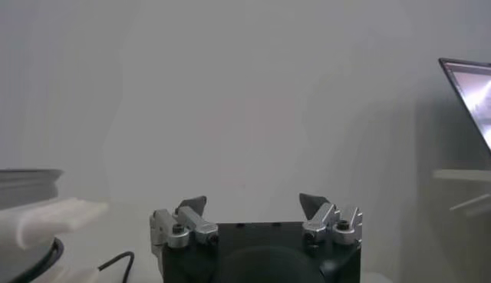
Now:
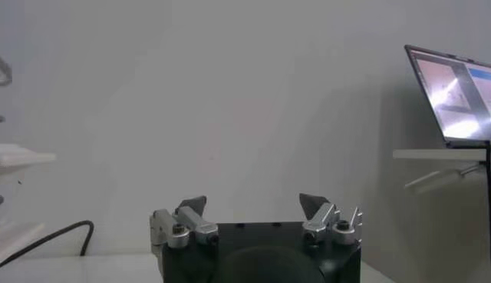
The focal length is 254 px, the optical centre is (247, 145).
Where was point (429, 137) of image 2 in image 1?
[473, 152]
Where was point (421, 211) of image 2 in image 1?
[472, 234]
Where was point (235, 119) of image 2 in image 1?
[266, 146]
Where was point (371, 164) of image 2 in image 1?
[410, 184]
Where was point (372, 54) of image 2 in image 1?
[403, 70]
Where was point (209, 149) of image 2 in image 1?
[241, 177]
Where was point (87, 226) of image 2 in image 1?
[129, 257]
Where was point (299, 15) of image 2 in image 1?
[324, 38]
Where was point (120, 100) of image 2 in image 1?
[155, 134]
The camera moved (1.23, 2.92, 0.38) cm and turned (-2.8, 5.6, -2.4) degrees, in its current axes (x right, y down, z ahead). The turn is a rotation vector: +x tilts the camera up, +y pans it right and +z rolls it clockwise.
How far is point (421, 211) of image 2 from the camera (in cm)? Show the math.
Match in image 1: (472, 234)
Lens distortion: small
Corrected for the turn = (472, 234) rotated by (2.8, -5.6, 2.4) degrees = (425, 222)
Shift in y = 222 - 211 = 11 px
Pixels from centre = 222 - 145 = 77 px
Depth = (focal length × move down - pixels from centre × move ahead) / shift = (254 × 2.92 - 77 × 0.38) / 11 = (741.68 - 29.26) / 11 = 712.42 / 11 = 64.8 cm
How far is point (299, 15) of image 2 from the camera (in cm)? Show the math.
Match in image 1: (324, 38)
Lens distortion: small
Corrected for the turn = (324, 38) rotated by (2.8, -5.6, 2.4) degrees = (304, 29)
Shift in y = 29 - 15 = 14 px
Pixels from centre = 29 - 145 = -116 px
Depth = (focal length × move down - pixels from centre × move ahead) / shift = (254 × 2.92 - (-116) × 0.38) / 14 = (741.68 - (-44.08)) / 14 = 785.76 / 14 = 56.1 cm
